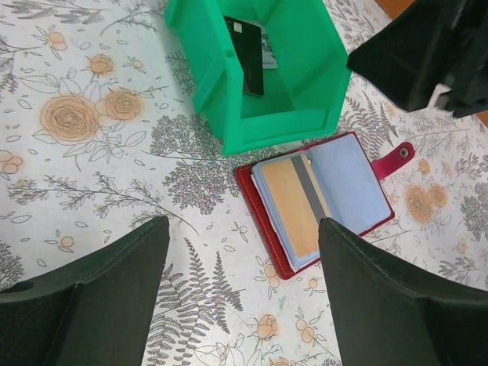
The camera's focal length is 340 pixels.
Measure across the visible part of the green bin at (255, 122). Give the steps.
Physical span ≈ 13.4 cm
Edges: (192, 74), (343, 44)
Span in pixels = √((343 - 192)² + (74 - 44)²) = 154 px
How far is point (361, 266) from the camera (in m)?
0.095
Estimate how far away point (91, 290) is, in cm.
7.6
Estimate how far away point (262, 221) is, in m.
0.287
